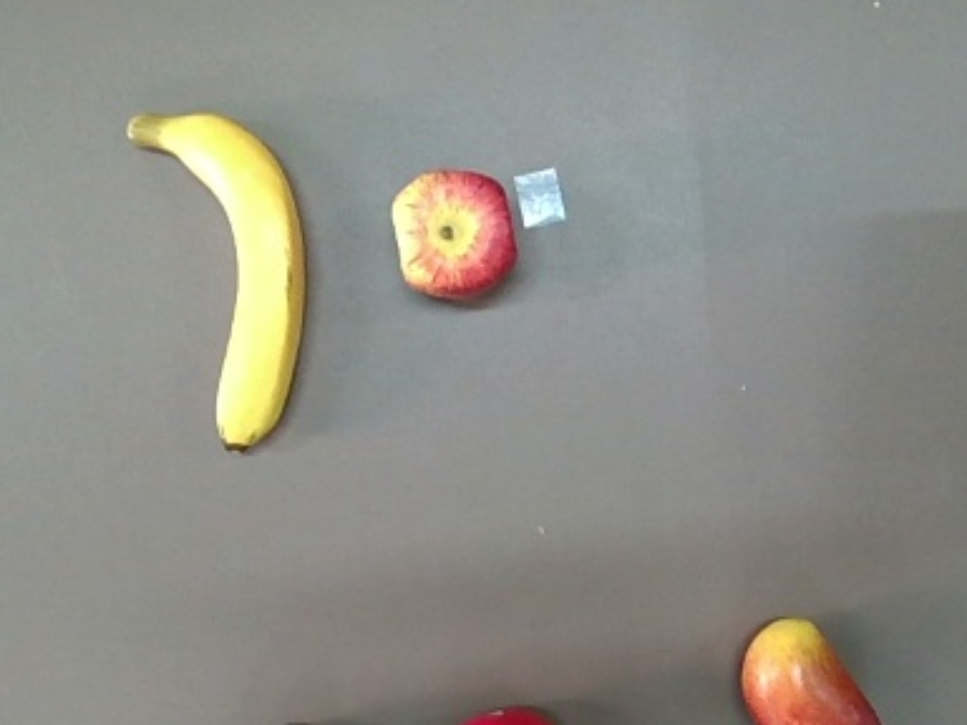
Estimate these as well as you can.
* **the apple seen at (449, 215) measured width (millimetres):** 60
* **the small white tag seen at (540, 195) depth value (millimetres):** 556
